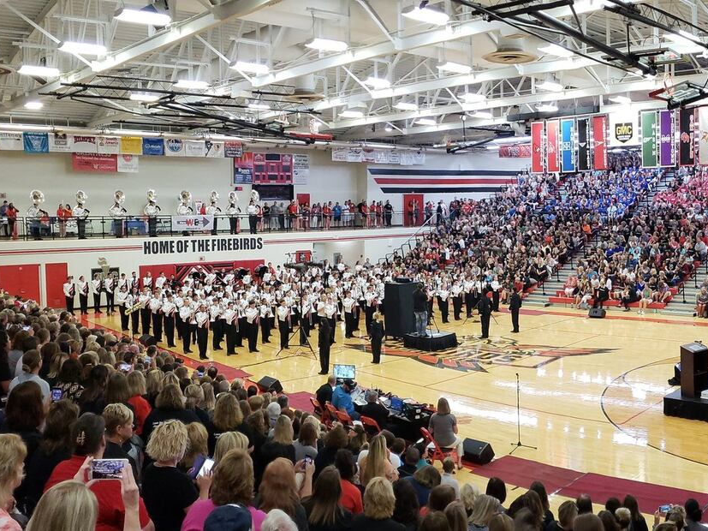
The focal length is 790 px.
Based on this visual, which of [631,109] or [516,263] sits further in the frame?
[516,263]

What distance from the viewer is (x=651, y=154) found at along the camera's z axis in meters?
18.5

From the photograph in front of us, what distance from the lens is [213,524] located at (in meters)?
3.75

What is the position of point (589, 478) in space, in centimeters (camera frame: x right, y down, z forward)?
(300, 272, 990)

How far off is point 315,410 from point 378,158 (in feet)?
93.4

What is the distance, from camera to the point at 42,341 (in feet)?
25.4

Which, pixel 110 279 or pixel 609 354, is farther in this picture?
pixel 110 279

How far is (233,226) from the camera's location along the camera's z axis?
32934mm

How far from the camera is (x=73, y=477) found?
4.05m

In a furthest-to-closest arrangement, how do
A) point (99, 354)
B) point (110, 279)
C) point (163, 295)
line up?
point (110, 279) → point (163, 295) → point (99, 354)

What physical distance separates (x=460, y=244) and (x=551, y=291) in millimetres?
7046

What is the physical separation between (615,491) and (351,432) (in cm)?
364

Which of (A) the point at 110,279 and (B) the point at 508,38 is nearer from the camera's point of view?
(B) the point at 508,38

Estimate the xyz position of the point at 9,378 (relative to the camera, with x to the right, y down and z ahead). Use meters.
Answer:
(-2.81, 0.93, 6.86)

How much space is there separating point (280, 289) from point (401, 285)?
139 inches

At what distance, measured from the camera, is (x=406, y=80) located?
24.5 meters

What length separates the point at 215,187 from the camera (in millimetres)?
35435

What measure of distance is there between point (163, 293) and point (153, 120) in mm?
10349

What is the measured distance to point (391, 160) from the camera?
40102 mm

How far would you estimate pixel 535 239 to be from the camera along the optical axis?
33573 mm

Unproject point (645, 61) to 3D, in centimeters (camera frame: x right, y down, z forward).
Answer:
(644, -451, 1700)

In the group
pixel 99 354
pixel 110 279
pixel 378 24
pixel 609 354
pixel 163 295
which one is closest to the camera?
pixel 99 354

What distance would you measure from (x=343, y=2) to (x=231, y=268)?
18.2 m
